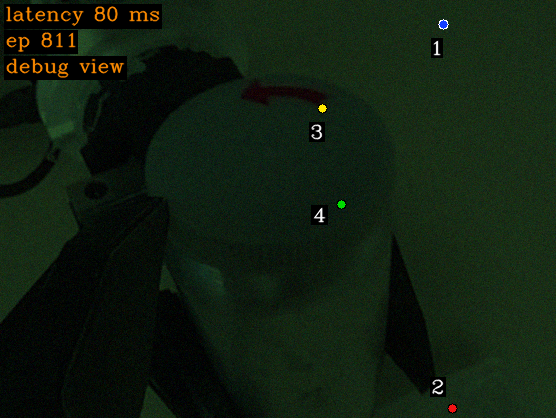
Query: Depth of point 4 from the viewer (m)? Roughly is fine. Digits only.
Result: 0.12
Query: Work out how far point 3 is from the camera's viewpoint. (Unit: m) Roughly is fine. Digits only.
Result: 0.13
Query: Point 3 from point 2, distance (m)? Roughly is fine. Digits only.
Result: 0.18
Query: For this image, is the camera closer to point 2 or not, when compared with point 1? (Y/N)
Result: Y.
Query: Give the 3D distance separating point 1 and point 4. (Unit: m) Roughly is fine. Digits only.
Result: 0.40
